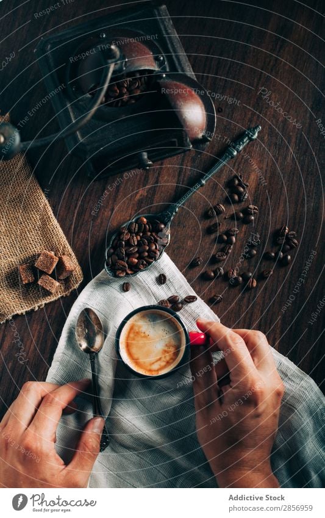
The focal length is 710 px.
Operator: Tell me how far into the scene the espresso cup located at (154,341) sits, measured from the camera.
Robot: Roughly 27.0 inches from the viewpoint.
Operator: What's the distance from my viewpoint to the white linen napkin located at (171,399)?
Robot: That's 27.5 inches.
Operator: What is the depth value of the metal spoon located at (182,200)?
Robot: Estimated at 28.1 inches.
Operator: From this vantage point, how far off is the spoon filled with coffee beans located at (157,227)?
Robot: Roughly 27.8 inches from the viewpoint.
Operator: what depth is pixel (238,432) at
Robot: It's about 27.1 inches away.
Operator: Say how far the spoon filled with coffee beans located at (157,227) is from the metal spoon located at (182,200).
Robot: Estimated: 1.5 inches.
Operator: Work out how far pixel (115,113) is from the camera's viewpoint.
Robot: 26.4 inches.
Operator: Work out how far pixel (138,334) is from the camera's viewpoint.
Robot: Maybe 27.0 inches.
